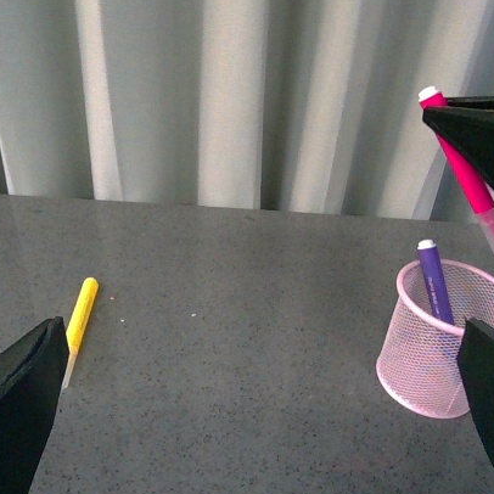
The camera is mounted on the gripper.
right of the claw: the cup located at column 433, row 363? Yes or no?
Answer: Yes.
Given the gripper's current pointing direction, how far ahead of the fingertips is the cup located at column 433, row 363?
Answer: Around 7.2 in.
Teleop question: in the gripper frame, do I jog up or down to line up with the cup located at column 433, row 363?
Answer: Down.
